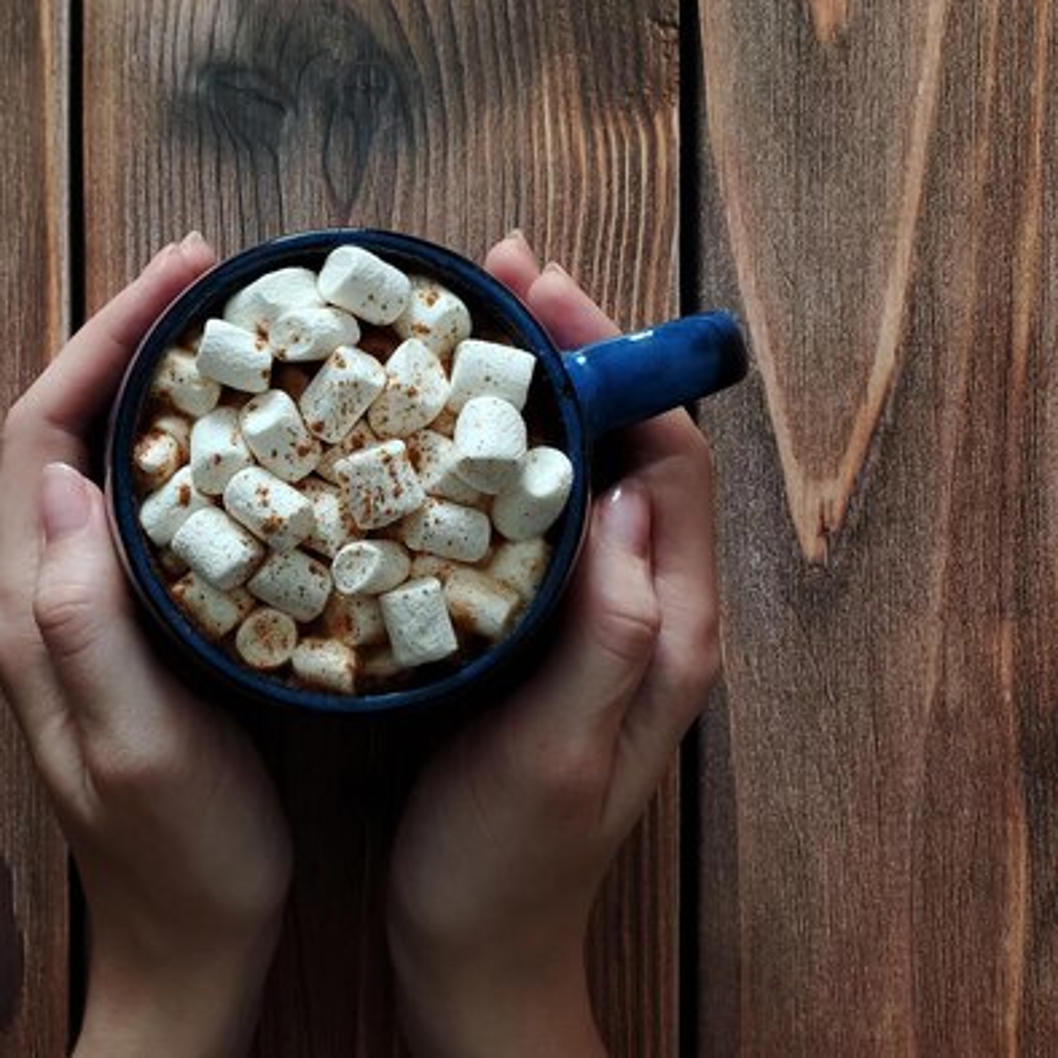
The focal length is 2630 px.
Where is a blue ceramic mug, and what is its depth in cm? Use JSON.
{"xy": [551, 406], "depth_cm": 44.3}
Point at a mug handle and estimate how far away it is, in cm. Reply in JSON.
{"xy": [656, 369], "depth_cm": 44.8}
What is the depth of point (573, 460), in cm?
43.9
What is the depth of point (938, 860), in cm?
52.4
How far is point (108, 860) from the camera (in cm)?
48.9
